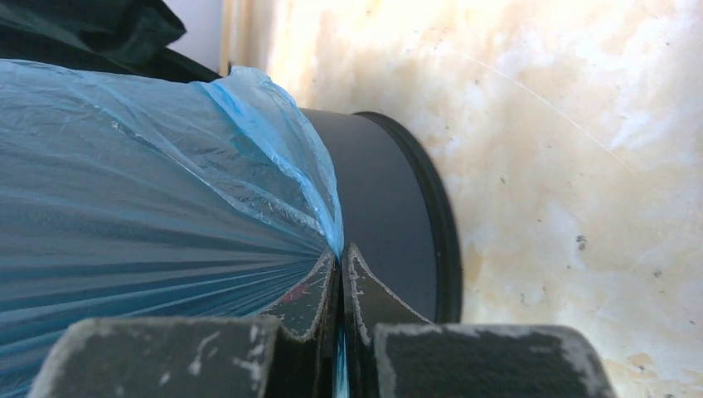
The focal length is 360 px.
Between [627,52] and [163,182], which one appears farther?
[163,182]

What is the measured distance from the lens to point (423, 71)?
221 millimetres

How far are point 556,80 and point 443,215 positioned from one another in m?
0.084

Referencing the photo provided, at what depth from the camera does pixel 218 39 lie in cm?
64.8

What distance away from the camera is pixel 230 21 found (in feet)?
1.993

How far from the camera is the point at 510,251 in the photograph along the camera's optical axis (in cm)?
16.7

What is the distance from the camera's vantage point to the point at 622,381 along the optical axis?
127 mm

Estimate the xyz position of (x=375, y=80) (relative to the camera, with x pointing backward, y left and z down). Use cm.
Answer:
(-26.6, -1.7, -9.0)

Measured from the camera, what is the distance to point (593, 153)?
0.137 m

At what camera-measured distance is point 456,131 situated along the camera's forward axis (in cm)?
19.7

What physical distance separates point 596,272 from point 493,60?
10.8cm

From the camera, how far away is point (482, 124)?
0.597 feet

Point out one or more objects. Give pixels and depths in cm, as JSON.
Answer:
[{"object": "dark round cylindrical bin", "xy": [390, 216], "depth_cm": 18.8}]

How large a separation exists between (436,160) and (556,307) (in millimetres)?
99

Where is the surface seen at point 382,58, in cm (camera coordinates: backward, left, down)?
(-25.8, -2.2, -10.3)

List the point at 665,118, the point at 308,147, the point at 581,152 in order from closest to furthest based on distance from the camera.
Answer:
the point at 665,118 → the point at 581,152 → the point at 308,147

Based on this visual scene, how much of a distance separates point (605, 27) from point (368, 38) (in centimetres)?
17.4

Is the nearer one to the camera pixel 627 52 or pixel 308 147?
pixel 627 52
